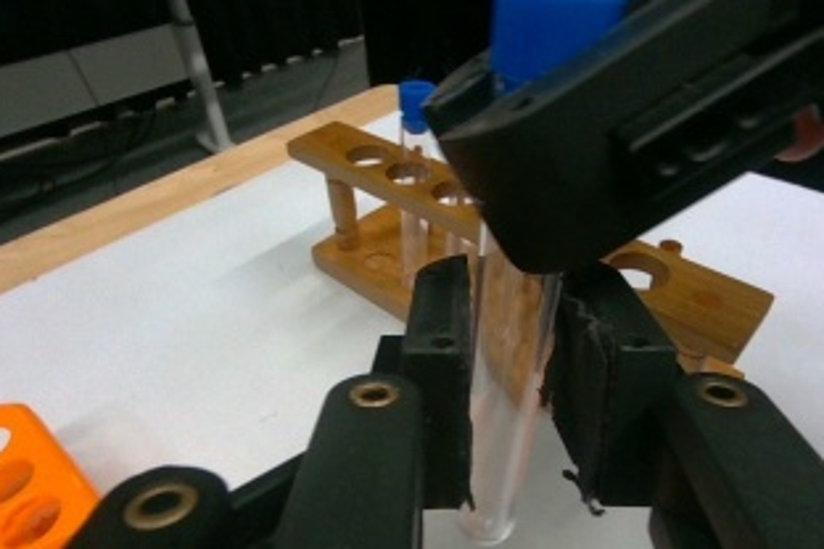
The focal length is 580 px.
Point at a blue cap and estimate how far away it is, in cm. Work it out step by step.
Location: (550, 19)
Edge pixels: (492, 35), (600, 35)
Size in pixels = 600 - 492 = 108 px
True size ≈ 1.5 cm
Depth = focal length × true size / size in pixels = 580 × 1.5 / 108 = 8.1 cm
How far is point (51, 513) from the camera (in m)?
0.191
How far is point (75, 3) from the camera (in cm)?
167.4
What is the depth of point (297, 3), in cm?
229.4
